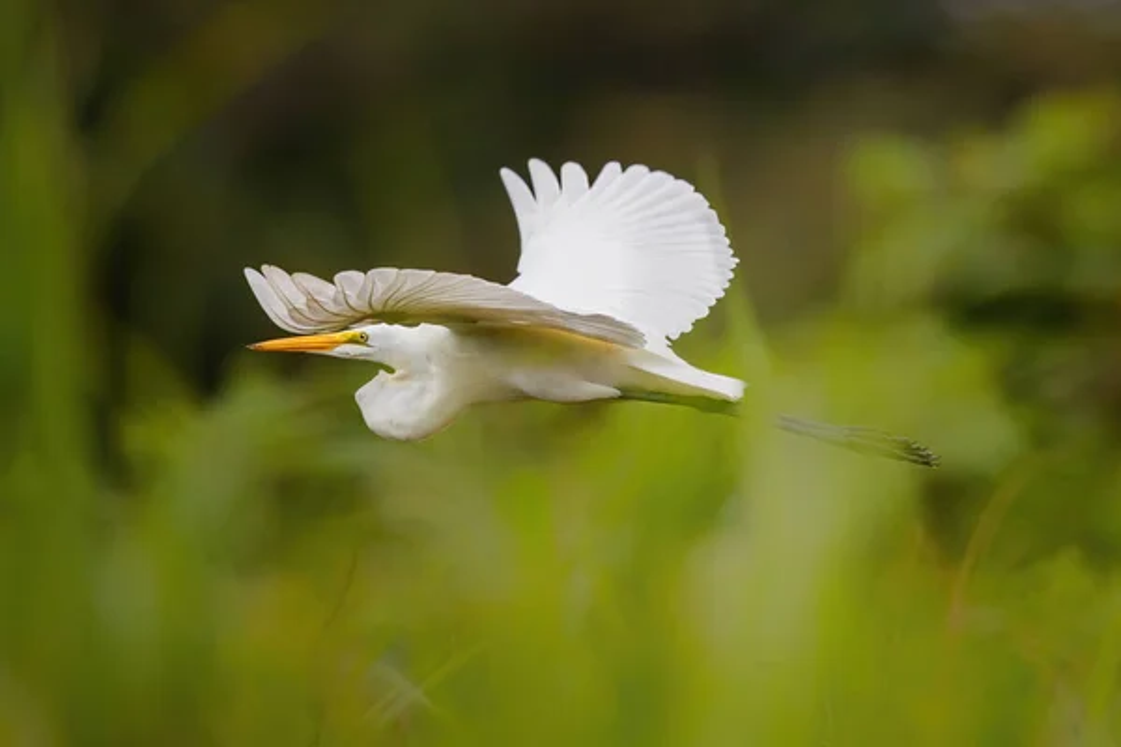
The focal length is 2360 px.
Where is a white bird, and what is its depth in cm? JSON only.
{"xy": [542, 316], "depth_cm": 212.7}
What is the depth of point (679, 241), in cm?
260.3
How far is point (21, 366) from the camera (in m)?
1.913
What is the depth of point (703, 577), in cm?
214.7
